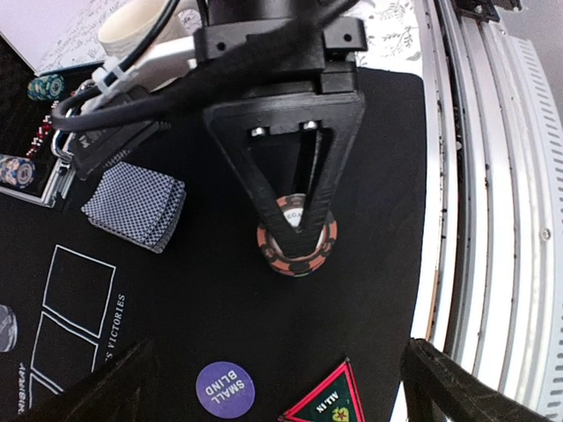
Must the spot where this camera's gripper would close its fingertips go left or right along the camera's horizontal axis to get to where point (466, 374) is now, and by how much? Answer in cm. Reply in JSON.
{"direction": "right", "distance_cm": 5.2}

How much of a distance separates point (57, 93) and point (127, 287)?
332mm

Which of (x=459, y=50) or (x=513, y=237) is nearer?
(x=513, y=237)

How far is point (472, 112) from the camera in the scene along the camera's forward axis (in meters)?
0.245

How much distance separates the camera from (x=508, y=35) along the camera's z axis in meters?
0.273

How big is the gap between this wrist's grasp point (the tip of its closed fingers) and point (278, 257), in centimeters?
7.0

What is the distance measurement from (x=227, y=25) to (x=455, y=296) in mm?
233

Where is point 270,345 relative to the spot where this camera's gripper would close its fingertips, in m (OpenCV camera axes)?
(-0.007, 0.051, 0.111)

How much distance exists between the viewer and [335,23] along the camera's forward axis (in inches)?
3.73

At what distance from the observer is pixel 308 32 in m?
0.095

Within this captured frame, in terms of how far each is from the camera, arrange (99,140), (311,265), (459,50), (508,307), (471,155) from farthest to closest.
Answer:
(459,50) → (471,155) → (508,307) → (311,265) → (99,140)

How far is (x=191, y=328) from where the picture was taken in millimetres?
218

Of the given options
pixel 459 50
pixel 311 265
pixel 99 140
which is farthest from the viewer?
pixel 459 50

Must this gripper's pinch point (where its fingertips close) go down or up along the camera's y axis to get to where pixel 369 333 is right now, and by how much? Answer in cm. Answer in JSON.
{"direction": "down", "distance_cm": 4.0}

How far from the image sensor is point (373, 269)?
0.213 meters

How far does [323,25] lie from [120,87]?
9.9 centimetres

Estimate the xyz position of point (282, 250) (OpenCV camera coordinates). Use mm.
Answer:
(2, 22, 154)

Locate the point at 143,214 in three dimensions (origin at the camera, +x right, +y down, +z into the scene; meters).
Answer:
(-0.112, 0.006, 0.232)

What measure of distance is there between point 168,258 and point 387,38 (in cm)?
32.7

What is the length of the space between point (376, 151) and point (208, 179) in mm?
149

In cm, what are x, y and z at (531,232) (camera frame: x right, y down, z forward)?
(22.0, 2.2, 19.6)

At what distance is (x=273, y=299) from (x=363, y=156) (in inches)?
5.47

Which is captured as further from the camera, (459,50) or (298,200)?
(459,50)

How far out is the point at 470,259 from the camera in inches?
8.06

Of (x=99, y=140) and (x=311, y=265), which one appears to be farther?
(x=311, y=265)

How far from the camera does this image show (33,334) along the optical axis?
23.4cm

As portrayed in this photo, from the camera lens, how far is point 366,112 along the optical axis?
0.855ft
